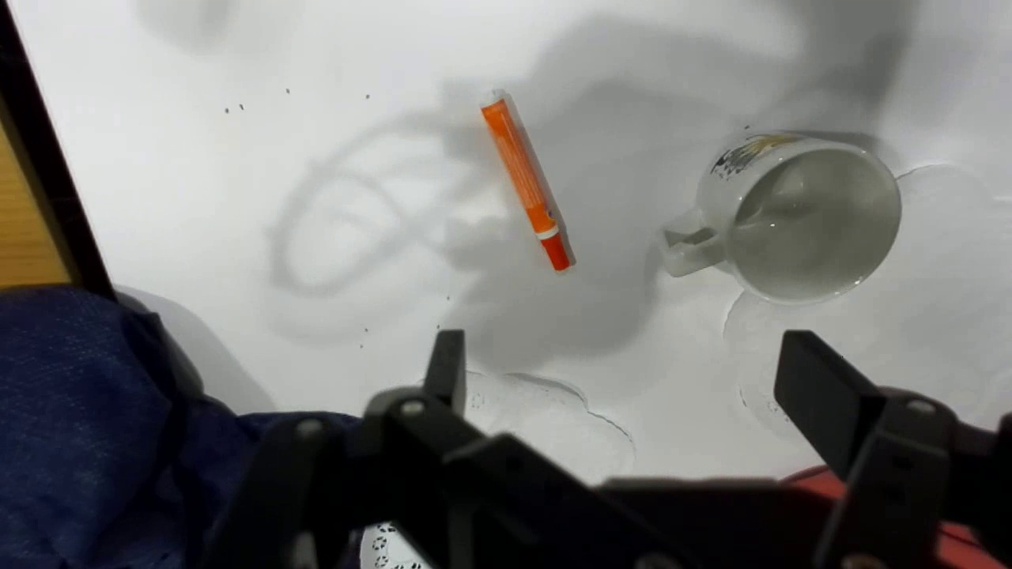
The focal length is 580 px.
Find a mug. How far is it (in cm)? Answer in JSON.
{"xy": [792, 218], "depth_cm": 37.4}
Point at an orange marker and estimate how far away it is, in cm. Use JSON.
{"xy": [500, 123], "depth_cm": 37.3}
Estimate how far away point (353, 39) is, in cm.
36.3
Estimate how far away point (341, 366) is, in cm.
47.0
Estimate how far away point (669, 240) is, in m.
0.422
